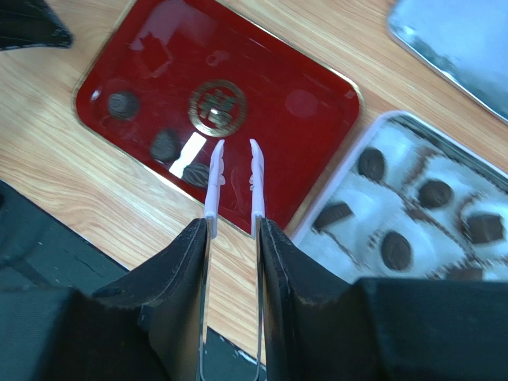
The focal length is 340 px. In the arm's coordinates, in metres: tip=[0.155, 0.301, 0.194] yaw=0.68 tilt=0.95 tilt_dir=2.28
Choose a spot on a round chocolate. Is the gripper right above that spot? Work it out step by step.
Round chocolate: pixel (434, 196)
Spot straight below the gripper: (242, 220)
Gap right in the picture ≈ 0.169 m
Gap up in the picture ≈ 0.020 m
Picture right, in the arm's axes = (cos(yaw), sin(yaw)) = (cos(0.68), sin(0.68)) = (0.778, 0.629)
Picture up, in the arm's axes = (-sin(yaw), cos(yaw)) = (-0.629, 0.778)
Move = gap right × picture right + gap up × picture up = 0.169 × (0.778, 0.629) + 0.020 × (-0.629, 0.778) = (0.119, 0.122) m
Goal = tip + move = (0.155, 0.301) + (0.119, 0.122) = (0.274, 0.423) m
Length of the move = √(0.119² + 0.122²) = 0.170 m
Lined up (within 0.02 m)? 0.170 ≥ 0.02, so no
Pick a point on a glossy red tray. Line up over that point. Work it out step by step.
Glossy red tray: pixel (223, 82)
Spot straight below the gripper: (242, 220)
Gap right in the picture ≈ -0.017 m
Gap up in the picture ≈ 0.132 m
Picture right, in the arm's axes = (cos(yaw), sin(yaw)) = (cos(0.68), sin(0.68)) = (0.778, 0.629)
Picture up, in the arm's axes = (-sin(yaw), cos(yaw)) = (-0.629, 0.778)
Move = gap right × picture right + gap up × picture up = -0.017 × (0.778, 0.629) + 0.132 × (-0.629, 0.778) = (-0.096, 0.092) m
Goal = tip + move = (0.155, 0.301) + (-0.096, 0.092) = (0.059, 0.393) m
Length of the move = √((-0.096)² + 0.092²) = 0.133 m
Lined up before the move (within 0.02 m)? 0.133 ≥ 0.02, so no
